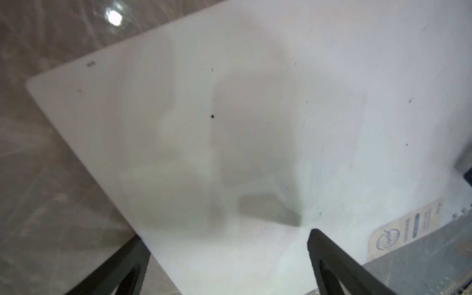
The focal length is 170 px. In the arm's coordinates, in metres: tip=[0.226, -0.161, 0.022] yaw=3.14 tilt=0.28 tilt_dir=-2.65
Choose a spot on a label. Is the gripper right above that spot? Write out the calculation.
Label: pixel (412, 226)
Where the gripper would land: (228, 227)
Gap right in the picture ≈ 0.166 m
Gap up in the picture ≈ -0.034 m
Picture right, in the arm's axes = (cos(yaw), sin(yaw)) = (cos(3.14), sin(3.14)) = (-1.000, 0.002)
Picture up, in the arm's axes = (-sin(yaw), cos(yaw)) = (-0.002, -1.000)
Move = gap right × picture right + gap up × picture up = 0.166 × (-1.000, 0.002) + (-0.034) × (-0.002, -1.000) = (-0.166, 0.034) m
Goal = tip + move = (0.226, -0.161) + (-0.166, 0.034) = (0.060, -0.127) m
Length of the move = √((-0.166)² + 0.034²) = 0.169 m
Lined up (within 0.02 m)? 0.169 ≥ 0.02, so no
